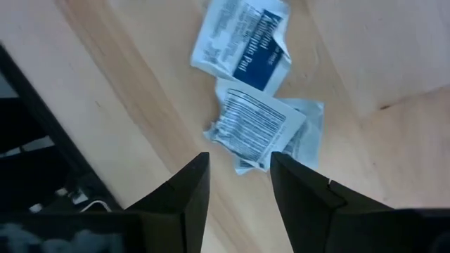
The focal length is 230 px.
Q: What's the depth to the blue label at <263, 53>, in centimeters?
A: Around 11.3 cm
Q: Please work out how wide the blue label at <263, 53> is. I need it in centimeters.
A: Around 1.7 cm
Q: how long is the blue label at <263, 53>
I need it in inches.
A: Around 1.4 in
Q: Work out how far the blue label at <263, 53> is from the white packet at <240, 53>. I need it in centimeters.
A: Around 1.2 cm
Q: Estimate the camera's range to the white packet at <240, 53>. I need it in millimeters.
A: Around 116 mm
